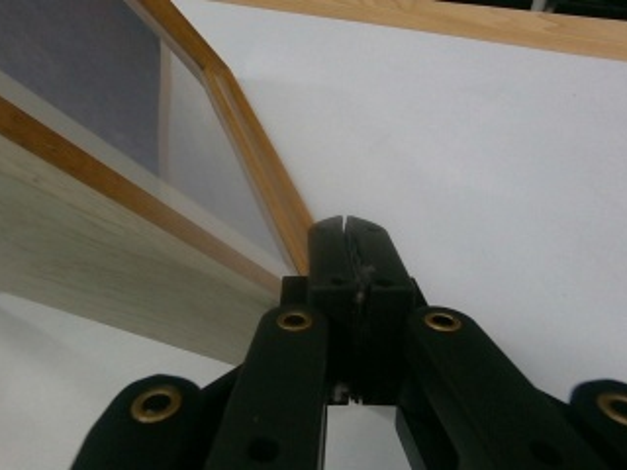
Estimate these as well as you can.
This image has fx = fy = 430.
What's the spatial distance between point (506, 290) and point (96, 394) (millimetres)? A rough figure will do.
177
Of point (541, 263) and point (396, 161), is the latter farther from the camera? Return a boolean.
true
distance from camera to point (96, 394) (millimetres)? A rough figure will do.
174
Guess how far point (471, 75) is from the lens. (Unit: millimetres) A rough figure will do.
285
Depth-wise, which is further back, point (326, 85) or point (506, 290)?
point (326, 85)
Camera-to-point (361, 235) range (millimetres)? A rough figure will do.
103
